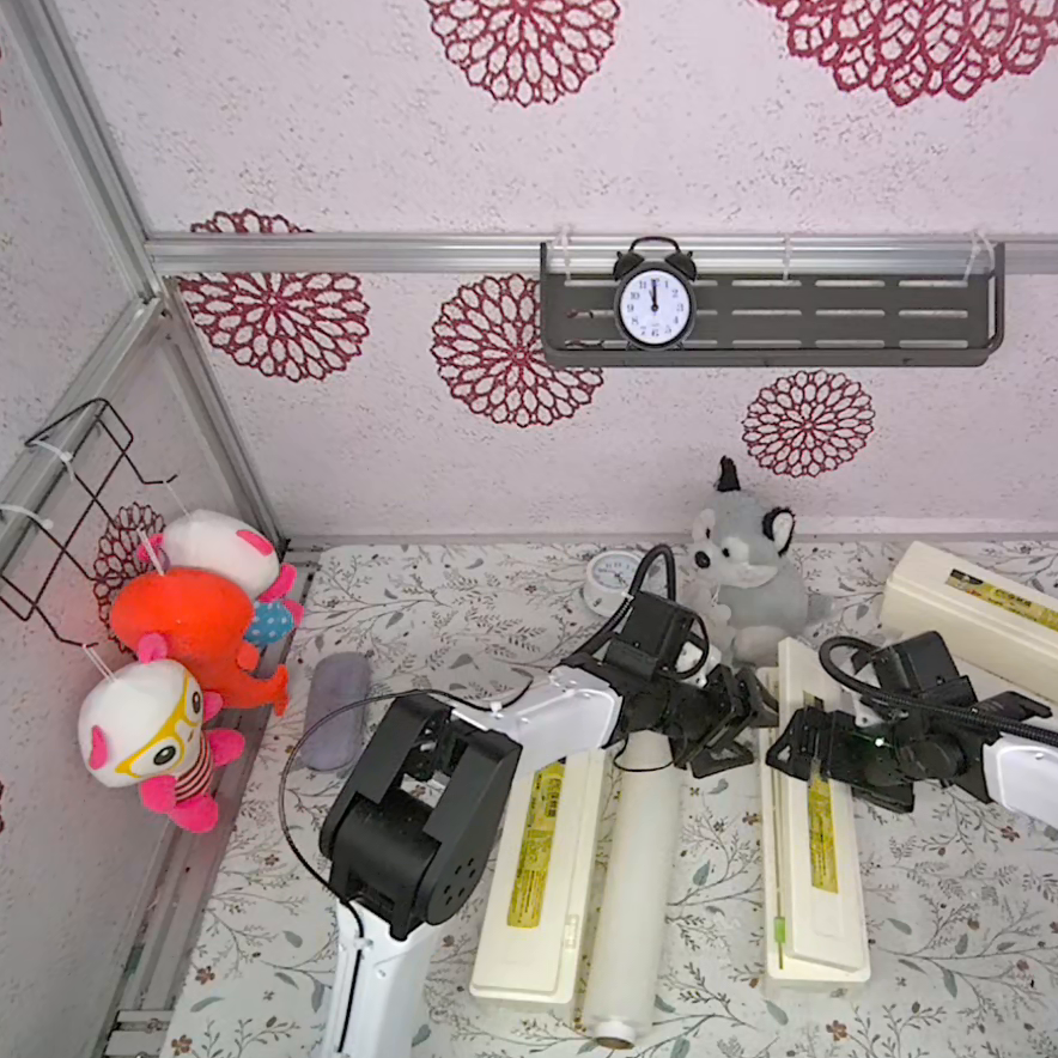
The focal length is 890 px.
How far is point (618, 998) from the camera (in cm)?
81.6
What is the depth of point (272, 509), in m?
1.233
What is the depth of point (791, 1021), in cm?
84.1
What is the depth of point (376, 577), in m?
1.210
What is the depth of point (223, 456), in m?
1.130
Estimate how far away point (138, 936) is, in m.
0.943
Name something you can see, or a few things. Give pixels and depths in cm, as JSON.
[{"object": "left plastic wrap roll", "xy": [632, 904], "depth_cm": 87.3}, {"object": "grey cloth roll", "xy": [339, 694], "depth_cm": 104.0}, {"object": "grey husky plush", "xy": [741, 546], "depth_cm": 97.3}, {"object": "small white round clock", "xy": [610, 572], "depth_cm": 115.7}, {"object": "red plush toy", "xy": [195, 619], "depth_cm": 90.1}, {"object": "white plush with glasses", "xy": [145, 721], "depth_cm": 81.4}]
